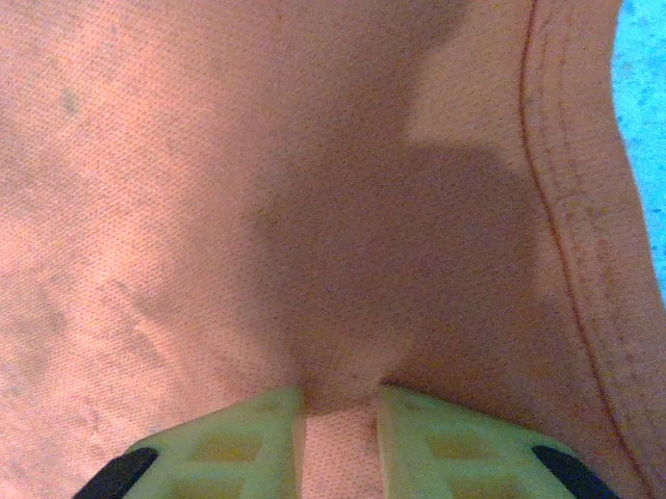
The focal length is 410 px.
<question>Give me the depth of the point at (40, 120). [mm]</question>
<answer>Somewhere near 113 millimeters.</answer>
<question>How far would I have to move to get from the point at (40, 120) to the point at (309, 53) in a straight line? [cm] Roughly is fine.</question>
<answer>I'd say 8 centimeters.</answer>
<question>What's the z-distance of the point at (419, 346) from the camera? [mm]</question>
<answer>Estimated at 88 millimeters.</answer>
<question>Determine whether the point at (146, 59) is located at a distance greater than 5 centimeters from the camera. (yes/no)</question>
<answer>Yes</answer>
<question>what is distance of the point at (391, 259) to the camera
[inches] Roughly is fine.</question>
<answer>About 3 inches.</answer>
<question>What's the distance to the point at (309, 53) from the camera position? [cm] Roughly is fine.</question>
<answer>I'd say 8 centimeters.</answer>
